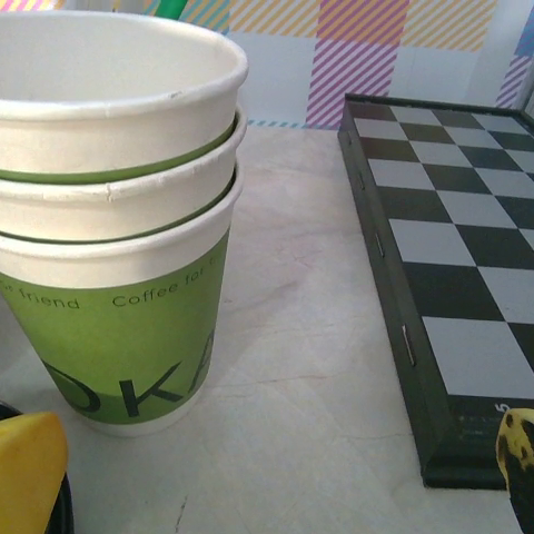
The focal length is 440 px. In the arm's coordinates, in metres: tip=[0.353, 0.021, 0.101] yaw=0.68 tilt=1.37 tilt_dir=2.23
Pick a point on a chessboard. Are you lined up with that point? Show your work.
Chessboard: at (503, 268)
Spot straight below the gripper: below the picture
Error right in the picture: about 0.124 m
Error up in the picture: about 0.130 m
Picture right, in the arm's axes = (cos(yaw), sin(yaw)) = (cos(0.68), sin(0.68)) = (0.778, 0.629)
Picture up, in the arm's axes = (-sin(yaw), cos(yaw)) = (-0.629, 0.778)
Move = error right * picture right + error up * picture up = 0.124 * (0.778, 0.629) + 0.130 * (-0.629, 0.778) = (0.015, 0.179) m
New position = tip + move = (0.353, 0.021) + (0.015, 0.179) = (0.368, 0.200) m
Length of the move = sqrt(0.015^2 + 0.179^2) = 0.180 m
Lined up (within 0.02 m)? 0.180 >= 0.02, so no
